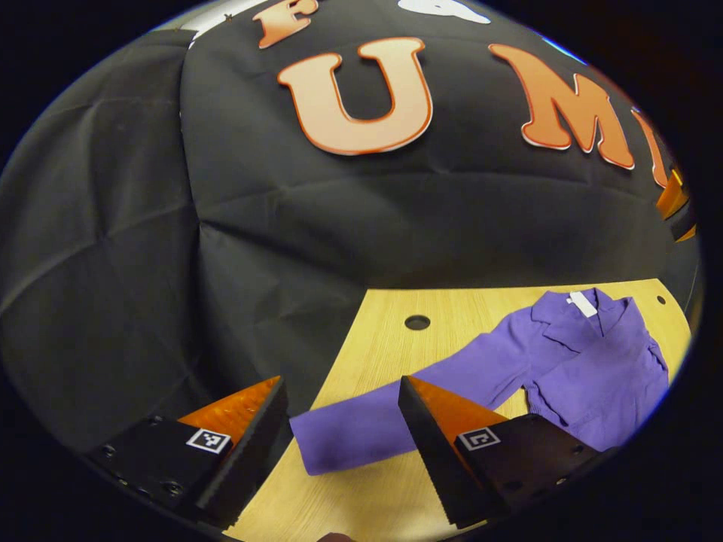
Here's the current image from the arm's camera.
Question: Which one's further back, the outstretched sleeve near (385, 421) or the black wall near (160, 263)?
Answer: The black wall

Question: depth from camera for point (153, 181)
Answer: 15 inches

Question: Tell me the distance from the viewpoint to point (470, 299).
Answer: 23 inches

